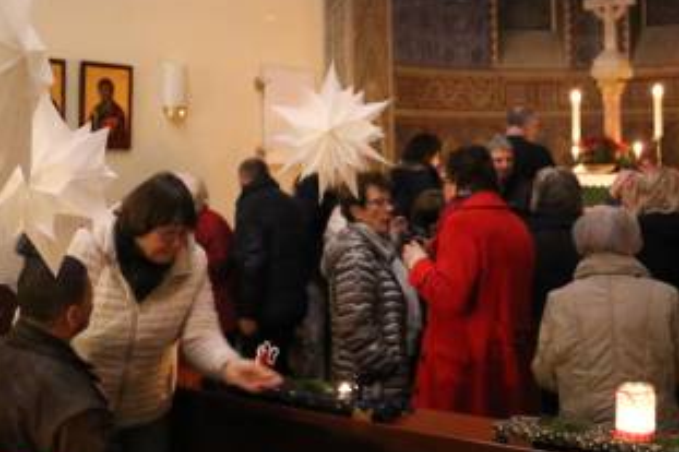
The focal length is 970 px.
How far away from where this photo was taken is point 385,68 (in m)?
9.53

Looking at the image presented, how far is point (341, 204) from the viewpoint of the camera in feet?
14.5

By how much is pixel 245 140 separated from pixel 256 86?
0.51m

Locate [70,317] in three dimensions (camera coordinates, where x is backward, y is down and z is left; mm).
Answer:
(-2577, 232, 673)

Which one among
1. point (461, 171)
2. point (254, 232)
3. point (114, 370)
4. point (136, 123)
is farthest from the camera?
point (136, 123)

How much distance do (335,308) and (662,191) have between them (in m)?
1.43

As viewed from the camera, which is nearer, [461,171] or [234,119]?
[461,171]

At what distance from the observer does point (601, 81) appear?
1035 centimetres

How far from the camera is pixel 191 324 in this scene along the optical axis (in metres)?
3.32

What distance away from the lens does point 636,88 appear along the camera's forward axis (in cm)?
1216

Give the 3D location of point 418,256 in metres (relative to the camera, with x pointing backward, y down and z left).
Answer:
(-3.77, 0.12, -0.31)

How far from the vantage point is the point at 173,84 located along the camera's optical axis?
794 centimetres

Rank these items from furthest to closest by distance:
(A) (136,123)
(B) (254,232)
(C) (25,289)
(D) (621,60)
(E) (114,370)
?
(D) (621,60), (A) (136,123), (B) (254,232), (E) (114,370), (C) (25,289)

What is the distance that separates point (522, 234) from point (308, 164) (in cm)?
193

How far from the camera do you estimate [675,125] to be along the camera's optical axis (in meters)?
11.8

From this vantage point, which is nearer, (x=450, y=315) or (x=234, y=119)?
(x=450, y=315)

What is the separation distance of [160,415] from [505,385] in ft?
4.20

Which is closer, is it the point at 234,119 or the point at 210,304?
the point at 210,304

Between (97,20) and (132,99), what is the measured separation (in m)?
0.64

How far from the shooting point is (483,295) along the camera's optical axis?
3.61 m

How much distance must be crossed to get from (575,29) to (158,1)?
658 centimetres

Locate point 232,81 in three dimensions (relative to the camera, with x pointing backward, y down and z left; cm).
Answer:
(-858, -125, 91)

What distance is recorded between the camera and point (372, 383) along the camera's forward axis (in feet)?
12.5
